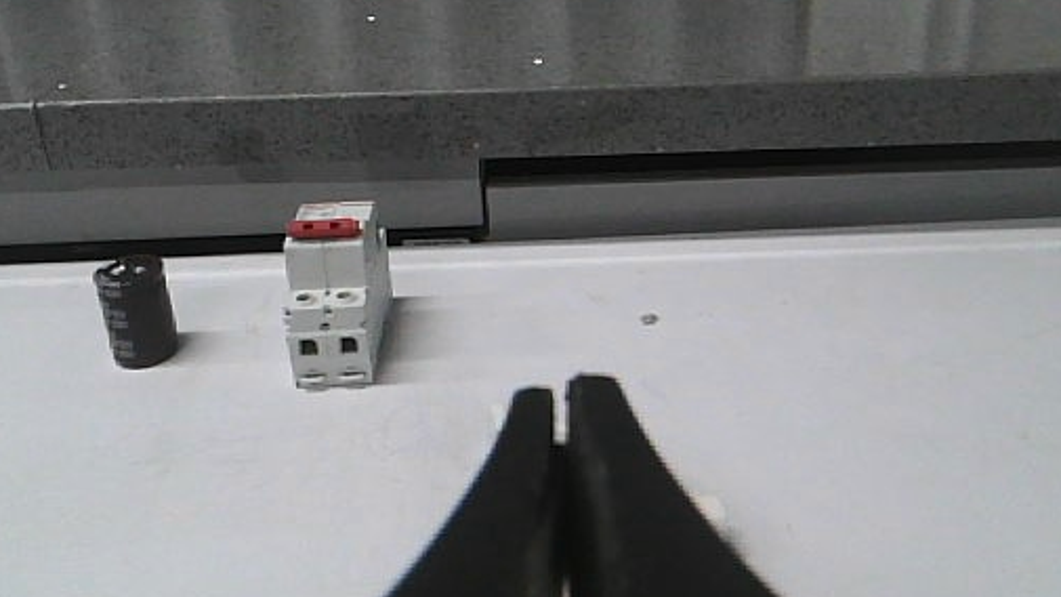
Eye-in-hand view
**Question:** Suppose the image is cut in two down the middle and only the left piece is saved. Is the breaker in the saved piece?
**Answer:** Yes

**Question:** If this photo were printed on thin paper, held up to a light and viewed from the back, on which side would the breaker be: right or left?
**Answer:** Right

